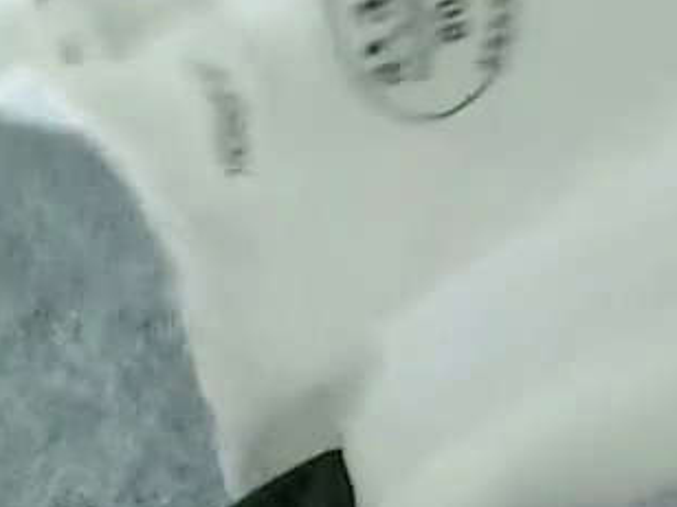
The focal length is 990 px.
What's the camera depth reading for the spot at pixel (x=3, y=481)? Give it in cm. Roughly 20.4 cm.
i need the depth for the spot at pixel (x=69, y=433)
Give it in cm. Roughly 19.8 cm.
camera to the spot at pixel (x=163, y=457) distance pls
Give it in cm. Roughly 19.5 cm.
